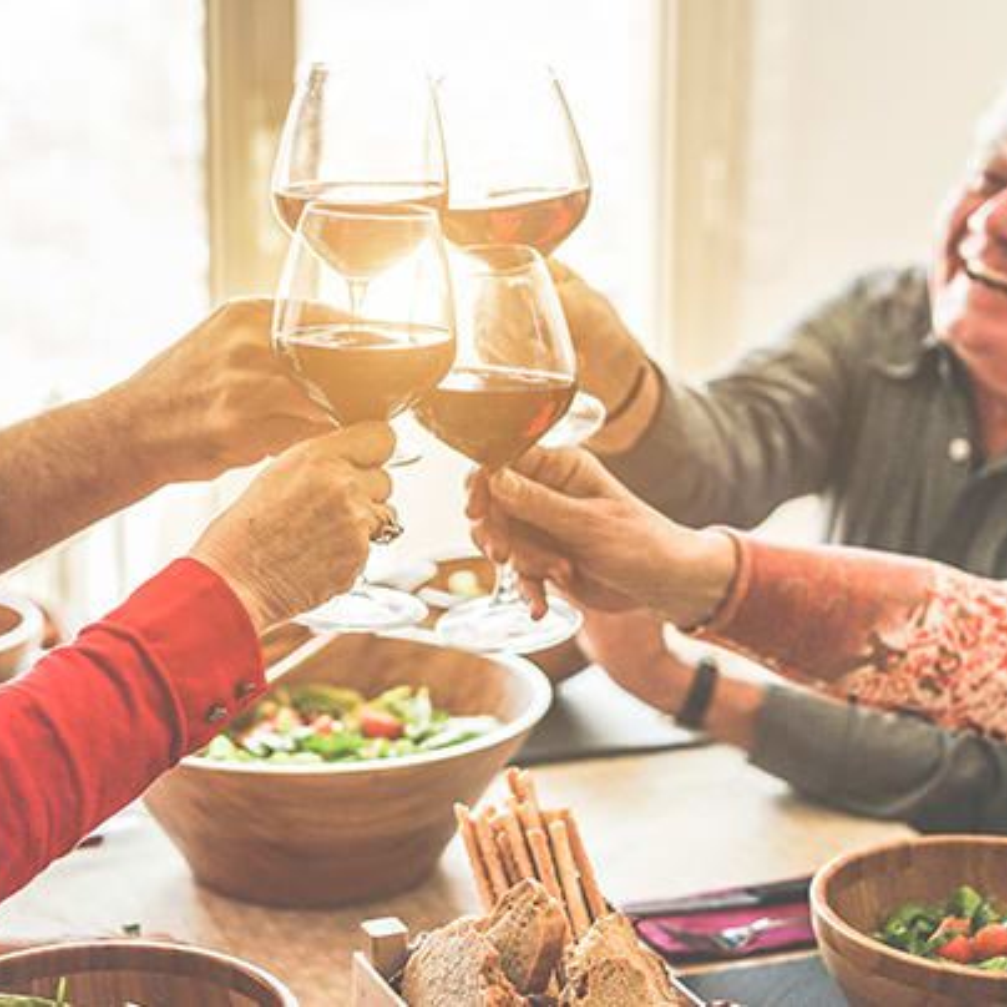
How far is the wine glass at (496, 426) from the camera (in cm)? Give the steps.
Edge pixels: (498, 246), (493, 652)
True size: about 30.4 cm
Apparent size = sqrt((498 - 493)^2 + (652 - 246)^2) = 406 px
Focal length: about 1670 px
Distance = focal length * true size / apparent size = 1670 * 30.4 / 406 = 125.0 cm
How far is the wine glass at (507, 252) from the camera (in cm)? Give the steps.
Edge pixels: (510, 62), (496, 452)
True size: about 30.9 cm
Apparent size = sqrt((510 - 496)^2 + (452 - 62)^2) = 390 px
Distance = focal length * true size / apparent size = 1670 * 30.9 / 390 = 132.3 cm
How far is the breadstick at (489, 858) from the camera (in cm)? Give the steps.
Edge pixels: (474, 815), (500, 897)
True size: about 6.5 cm
Apparent size = sqrt((500 - 474)^2 + (897 - 815)^2) = 86 px
Distance = focal length * true size / apparent size = 1670 * 6.5 / 86 = 126.2 cm
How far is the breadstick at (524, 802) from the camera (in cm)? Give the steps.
Edge pixels: (510, 769), (530, 833)
True size: about 5.2 cm
Apparent size = sqrt((530 - 510)^2 + (833 - 769)^2) = 67 px
Distance = focal length * true size / apparent size = 1670 * 5.2 / 67 = 129.6 cm
